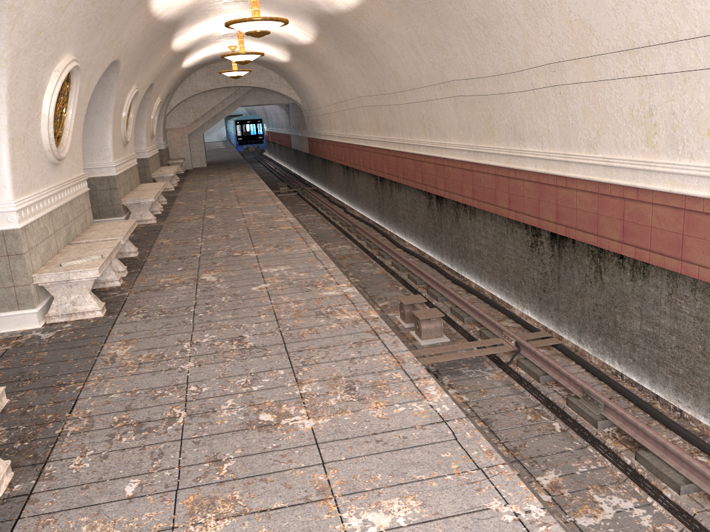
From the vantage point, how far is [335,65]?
15.2m

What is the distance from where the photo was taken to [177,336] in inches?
213

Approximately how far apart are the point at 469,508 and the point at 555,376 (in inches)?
146

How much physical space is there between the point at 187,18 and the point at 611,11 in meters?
8.79

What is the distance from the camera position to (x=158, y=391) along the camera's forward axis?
4321 mm

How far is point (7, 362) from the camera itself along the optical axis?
199 inches

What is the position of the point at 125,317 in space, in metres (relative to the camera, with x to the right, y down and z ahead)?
(-2.25, 0.51, 6.05)

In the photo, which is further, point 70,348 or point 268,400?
point 70,348

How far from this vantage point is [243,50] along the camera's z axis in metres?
14.1

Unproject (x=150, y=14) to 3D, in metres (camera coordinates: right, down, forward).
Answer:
(-3.11, -3.83, 9.33)

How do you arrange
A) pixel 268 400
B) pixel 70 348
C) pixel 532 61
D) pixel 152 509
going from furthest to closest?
pixel 532 61 → pixel 70 348 → pixel 268 400 → pixel 152 509

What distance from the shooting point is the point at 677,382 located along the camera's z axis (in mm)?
5579

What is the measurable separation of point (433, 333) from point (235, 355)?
3.71 metres

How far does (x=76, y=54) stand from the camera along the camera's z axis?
714 cm

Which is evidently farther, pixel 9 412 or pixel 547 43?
pixel 547 43

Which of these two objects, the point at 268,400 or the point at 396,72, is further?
the point at 396,72

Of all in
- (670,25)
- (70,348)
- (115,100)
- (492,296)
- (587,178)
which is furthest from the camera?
(115,100)

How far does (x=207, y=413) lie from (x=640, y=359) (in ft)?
14.1

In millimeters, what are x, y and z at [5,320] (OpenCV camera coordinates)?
(-3326, 518, 5846)

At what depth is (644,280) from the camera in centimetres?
586

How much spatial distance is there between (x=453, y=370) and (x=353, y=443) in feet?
12.5

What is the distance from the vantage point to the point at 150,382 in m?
4.48

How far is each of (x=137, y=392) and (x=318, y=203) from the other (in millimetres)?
15755
